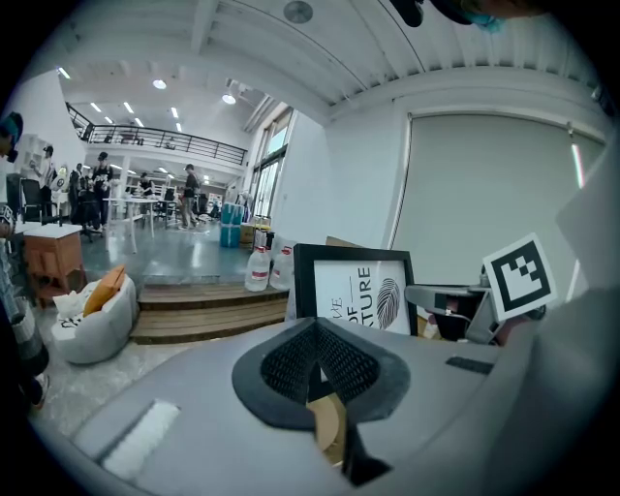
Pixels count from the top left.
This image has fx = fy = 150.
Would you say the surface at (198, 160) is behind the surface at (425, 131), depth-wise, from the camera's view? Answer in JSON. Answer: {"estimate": true}
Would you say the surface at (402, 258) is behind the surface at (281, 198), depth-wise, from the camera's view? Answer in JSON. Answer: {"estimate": false}
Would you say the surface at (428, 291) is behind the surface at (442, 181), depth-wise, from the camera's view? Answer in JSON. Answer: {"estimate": false}
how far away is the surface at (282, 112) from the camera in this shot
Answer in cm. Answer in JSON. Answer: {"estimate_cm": 404.0}
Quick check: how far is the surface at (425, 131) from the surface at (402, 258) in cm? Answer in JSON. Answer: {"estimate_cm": 179.6}
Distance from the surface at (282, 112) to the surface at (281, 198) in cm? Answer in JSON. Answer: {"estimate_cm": 393.9}
